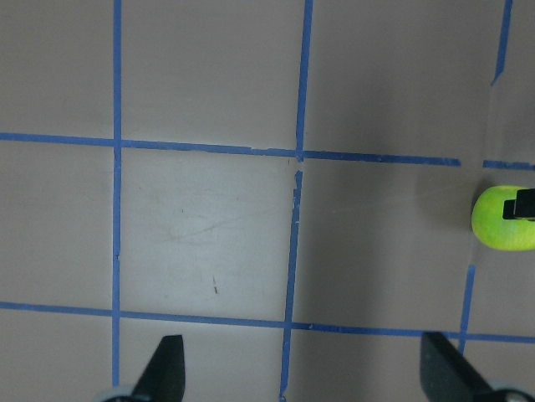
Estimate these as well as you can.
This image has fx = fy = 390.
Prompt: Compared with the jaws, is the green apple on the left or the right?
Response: right

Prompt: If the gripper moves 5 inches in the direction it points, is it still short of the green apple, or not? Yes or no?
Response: Yes

